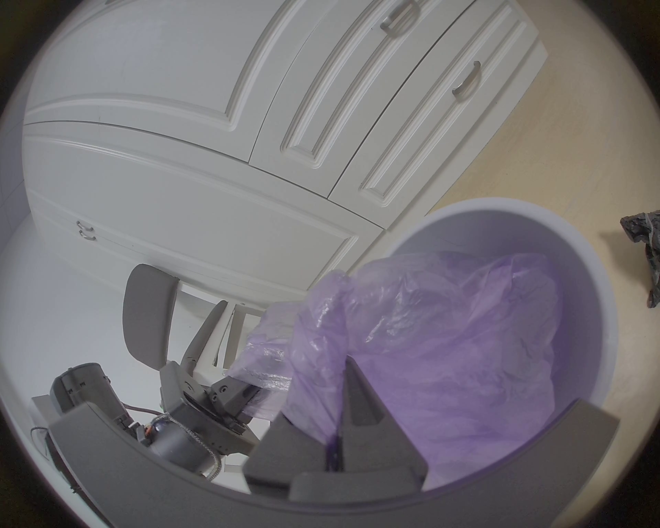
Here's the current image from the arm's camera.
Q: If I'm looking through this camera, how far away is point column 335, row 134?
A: around 28.8 centimeters
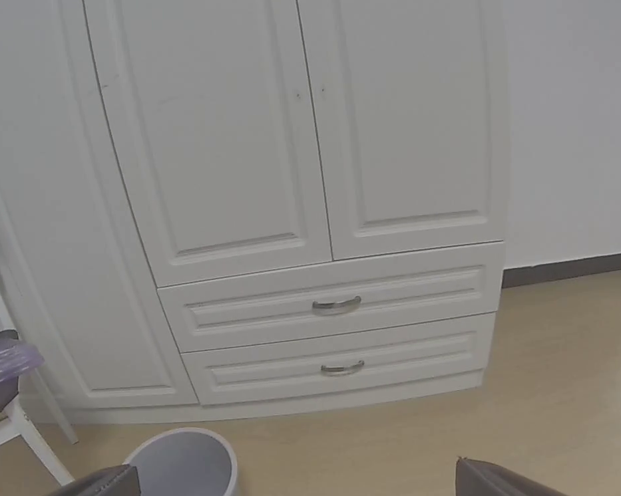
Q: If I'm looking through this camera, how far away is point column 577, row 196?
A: around 127.4 centimeters
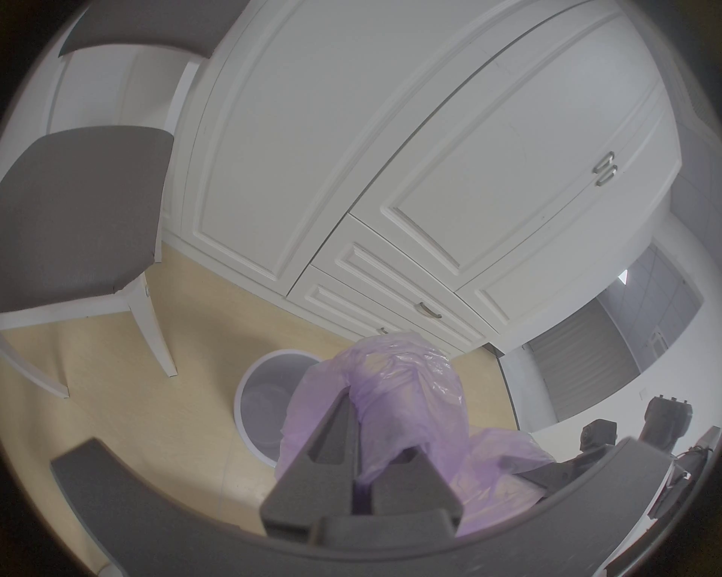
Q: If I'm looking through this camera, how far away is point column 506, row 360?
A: around 223.4 centimeters
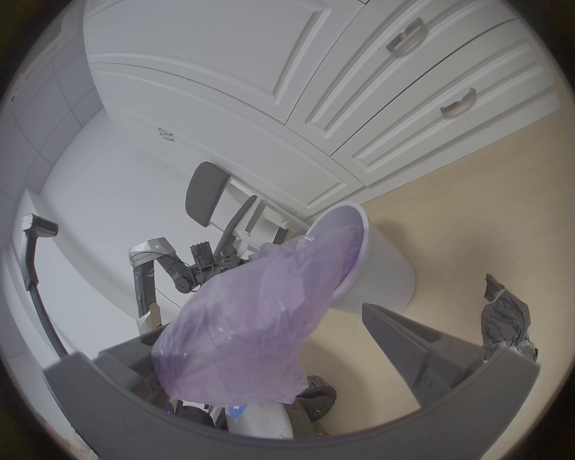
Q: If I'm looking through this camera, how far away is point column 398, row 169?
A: around 42.0 centimeters
